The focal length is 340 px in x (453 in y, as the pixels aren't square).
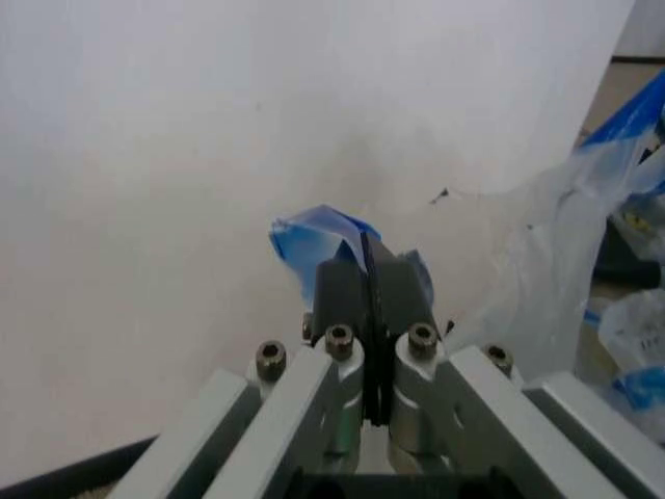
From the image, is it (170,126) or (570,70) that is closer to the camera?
(170,126)

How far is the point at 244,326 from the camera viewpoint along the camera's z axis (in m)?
0.464

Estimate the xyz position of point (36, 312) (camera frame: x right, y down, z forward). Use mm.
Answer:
(-302, 47, 347)

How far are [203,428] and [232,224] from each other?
33.5 cm

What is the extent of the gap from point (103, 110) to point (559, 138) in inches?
25.01

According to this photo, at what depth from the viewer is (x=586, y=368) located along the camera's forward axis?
0.715 m

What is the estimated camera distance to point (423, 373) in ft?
0.279

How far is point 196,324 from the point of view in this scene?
43.2 centimetres

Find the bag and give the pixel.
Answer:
(540, 260)

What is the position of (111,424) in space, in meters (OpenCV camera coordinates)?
(-0.292, 0.173, 0.451)

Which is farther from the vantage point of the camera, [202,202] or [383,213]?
[383,213]

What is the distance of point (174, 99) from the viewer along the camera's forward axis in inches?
12.17

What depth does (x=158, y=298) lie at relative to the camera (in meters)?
0.394

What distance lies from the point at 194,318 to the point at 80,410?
167 millimetres

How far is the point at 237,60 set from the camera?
315 mm

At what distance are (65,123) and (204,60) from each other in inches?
4.81

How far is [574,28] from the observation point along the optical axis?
0.460m
